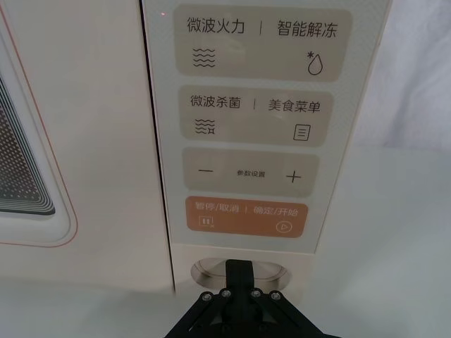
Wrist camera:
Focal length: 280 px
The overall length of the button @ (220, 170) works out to 5.9 centimeters.
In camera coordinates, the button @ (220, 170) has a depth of 12.4 centimeters.
